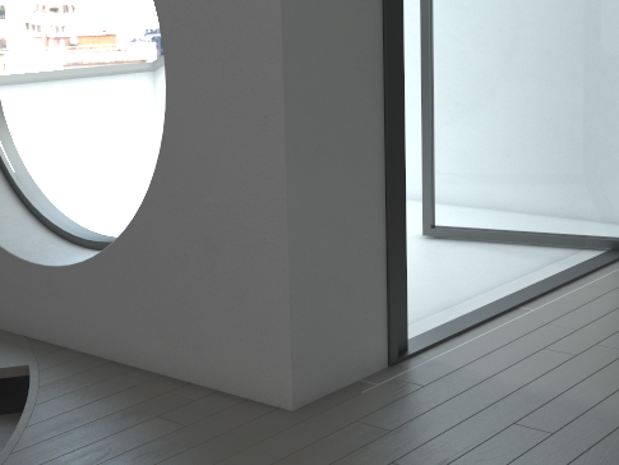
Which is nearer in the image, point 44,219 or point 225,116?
point 225,116

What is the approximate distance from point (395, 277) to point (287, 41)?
0.99 m

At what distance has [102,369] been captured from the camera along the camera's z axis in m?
4.01

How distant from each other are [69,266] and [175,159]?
0.73m

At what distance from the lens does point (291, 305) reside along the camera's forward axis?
3.53 m

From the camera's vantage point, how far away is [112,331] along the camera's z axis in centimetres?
408

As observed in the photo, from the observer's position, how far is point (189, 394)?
12.3ft

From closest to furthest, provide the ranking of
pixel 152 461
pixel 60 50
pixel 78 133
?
pixel 152 461
pixel 78 133
pixel 60 50

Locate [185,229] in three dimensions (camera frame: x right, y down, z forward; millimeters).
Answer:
(-410, -11, 3748)

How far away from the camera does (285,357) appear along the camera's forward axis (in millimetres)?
3562

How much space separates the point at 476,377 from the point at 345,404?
500 mm

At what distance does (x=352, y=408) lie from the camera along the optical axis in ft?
11.8

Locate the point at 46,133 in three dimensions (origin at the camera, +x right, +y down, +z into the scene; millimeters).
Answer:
(-5220, -1963, 22297)

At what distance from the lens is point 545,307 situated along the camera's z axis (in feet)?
15.3

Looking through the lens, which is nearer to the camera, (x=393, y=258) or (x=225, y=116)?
(x=225, y=116)

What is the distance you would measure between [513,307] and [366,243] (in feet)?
3.52

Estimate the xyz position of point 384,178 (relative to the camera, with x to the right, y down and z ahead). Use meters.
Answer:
(0.26, -0.18, 3.84)

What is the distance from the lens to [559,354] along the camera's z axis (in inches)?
160

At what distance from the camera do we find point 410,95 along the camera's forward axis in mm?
6871

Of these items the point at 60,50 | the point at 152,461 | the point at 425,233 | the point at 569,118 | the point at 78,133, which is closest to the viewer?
the point at 152,461

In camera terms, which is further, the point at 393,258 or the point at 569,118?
the point at 569,118

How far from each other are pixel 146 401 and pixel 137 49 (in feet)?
96.8

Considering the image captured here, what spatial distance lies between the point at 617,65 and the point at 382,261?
2384cm
